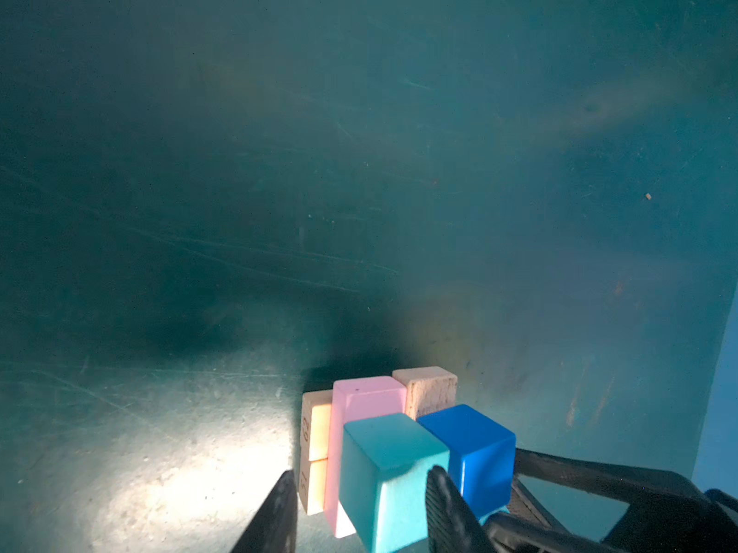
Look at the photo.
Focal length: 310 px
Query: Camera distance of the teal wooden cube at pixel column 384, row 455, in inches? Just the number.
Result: 4.1
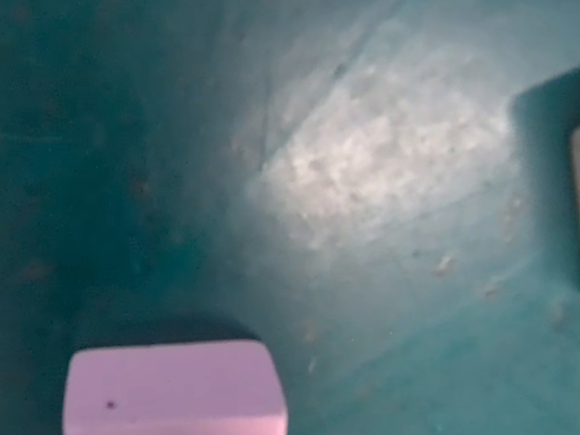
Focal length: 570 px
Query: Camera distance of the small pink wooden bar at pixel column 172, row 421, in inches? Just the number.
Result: 2.9
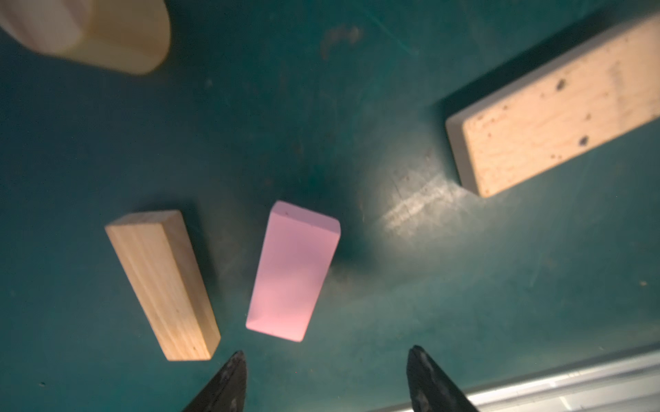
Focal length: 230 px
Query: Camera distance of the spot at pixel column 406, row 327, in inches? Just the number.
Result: 5.2
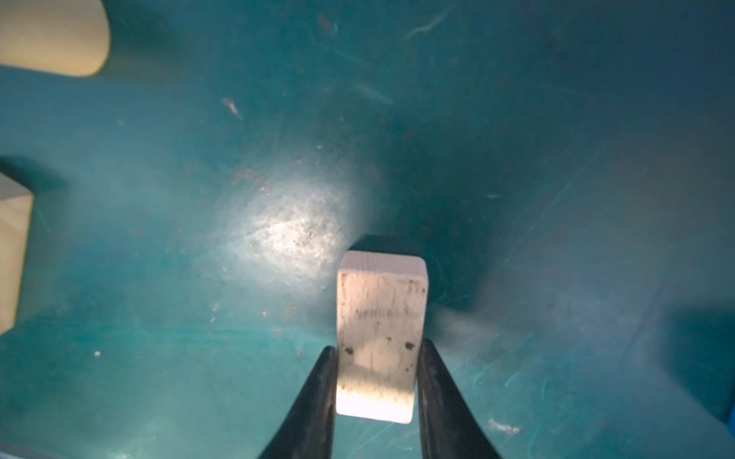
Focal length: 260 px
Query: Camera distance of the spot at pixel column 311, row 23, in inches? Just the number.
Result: 3.0
